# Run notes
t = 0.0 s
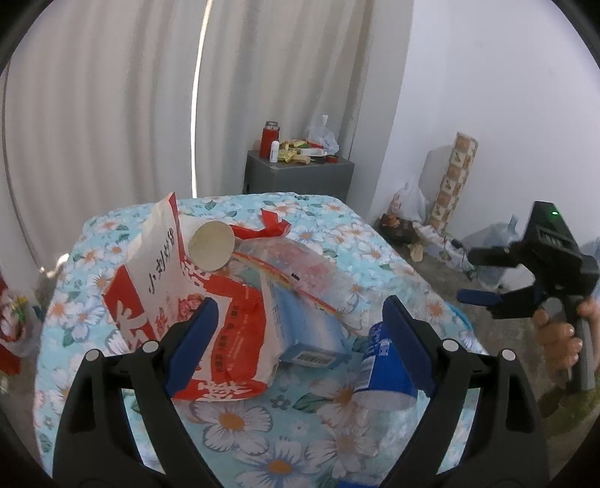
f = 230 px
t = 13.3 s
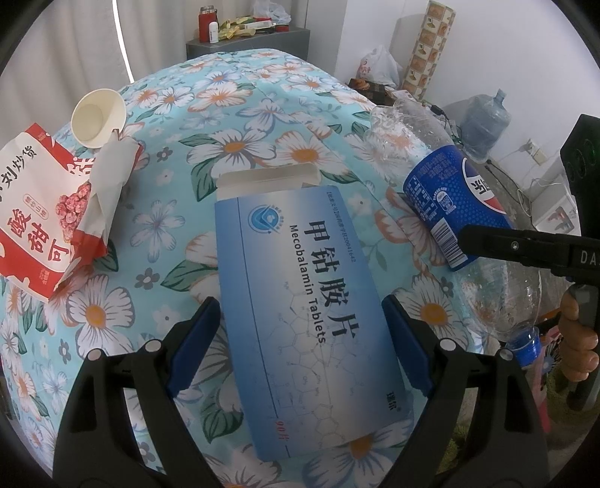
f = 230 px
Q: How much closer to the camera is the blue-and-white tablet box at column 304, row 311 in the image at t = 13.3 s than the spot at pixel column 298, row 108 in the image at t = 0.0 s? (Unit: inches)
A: 44.4in
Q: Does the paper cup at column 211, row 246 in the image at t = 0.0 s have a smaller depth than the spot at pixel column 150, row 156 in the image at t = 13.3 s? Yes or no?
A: no
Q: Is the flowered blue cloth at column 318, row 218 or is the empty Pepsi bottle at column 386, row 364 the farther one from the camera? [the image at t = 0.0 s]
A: the flowered blue cloth
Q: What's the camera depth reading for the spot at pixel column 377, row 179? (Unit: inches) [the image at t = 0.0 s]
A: 52.2in
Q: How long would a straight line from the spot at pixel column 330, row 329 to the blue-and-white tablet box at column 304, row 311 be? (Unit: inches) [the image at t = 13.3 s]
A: 0.5in
